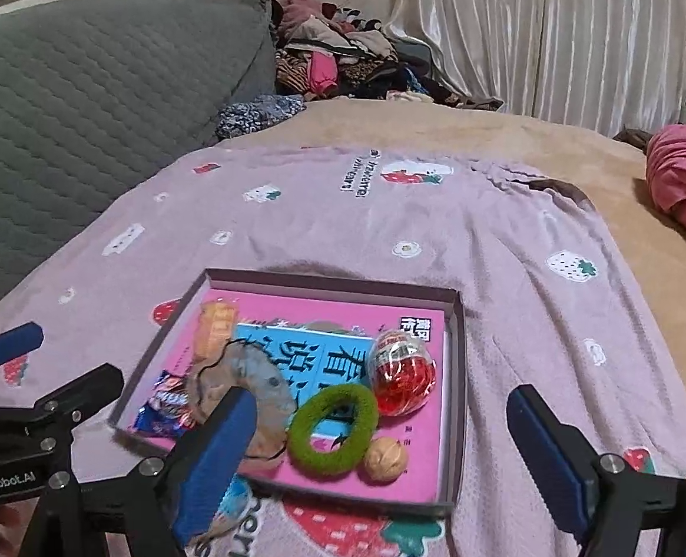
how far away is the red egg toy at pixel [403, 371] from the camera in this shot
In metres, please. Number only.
0.276
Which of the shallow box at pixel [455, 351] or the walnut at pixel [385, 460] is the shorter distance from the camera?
walnut
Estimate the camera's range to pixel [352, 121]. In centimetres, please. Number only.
113.0
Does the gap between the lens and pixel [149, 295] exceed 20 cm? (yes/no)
yes
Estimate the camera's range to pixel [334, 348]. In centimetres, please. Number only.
35.7
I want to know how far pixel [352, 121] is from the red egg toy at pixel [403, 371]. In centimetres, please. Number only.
104.3
